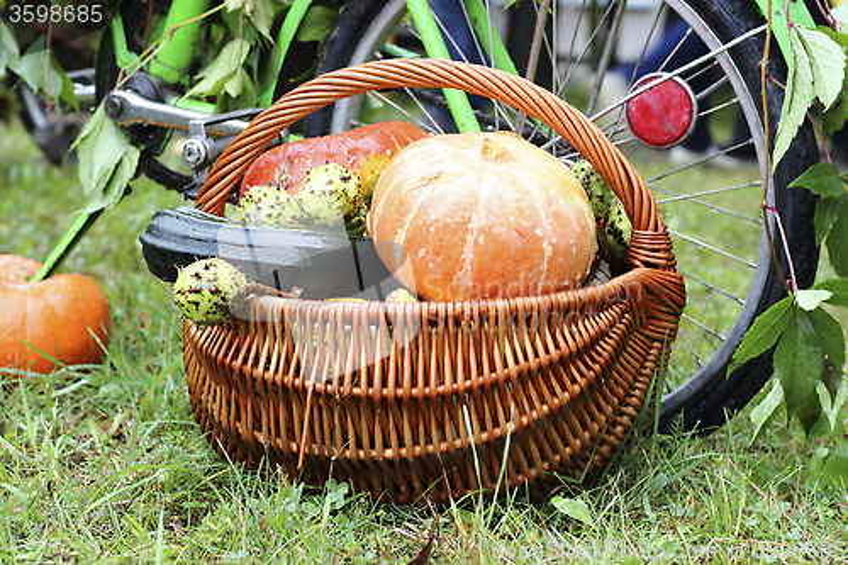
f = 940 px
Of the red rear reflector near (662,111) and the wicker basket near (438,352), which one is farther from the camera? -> red rear reflector
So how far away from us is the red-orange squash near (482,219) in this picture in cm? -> 83.3
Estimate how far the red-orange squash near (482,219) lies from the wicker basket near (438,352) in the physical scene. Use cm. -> 13.3
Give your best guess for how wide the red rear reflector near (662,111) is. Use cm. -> 7.5
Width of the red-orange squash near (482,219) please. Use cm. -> 20.1
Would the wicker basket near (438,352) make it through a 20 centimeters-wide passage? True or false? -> False
